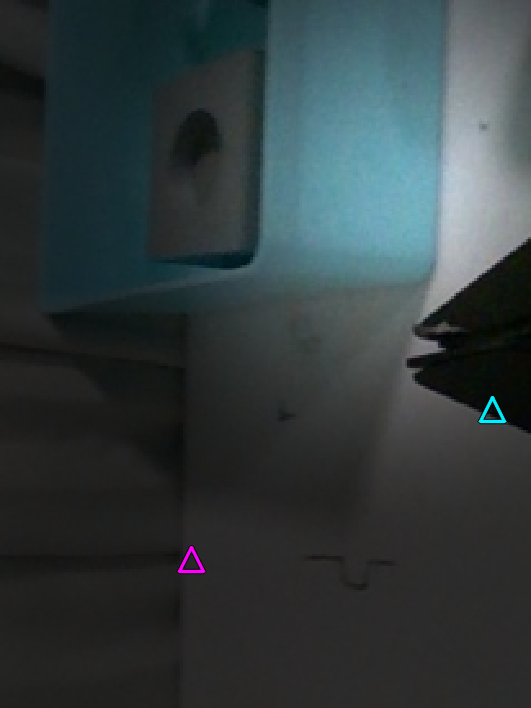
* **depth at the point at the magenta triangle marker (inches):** 25
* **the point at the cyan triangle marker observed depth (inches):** 3
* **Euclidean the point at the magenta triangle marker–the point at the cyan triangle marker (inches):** 22
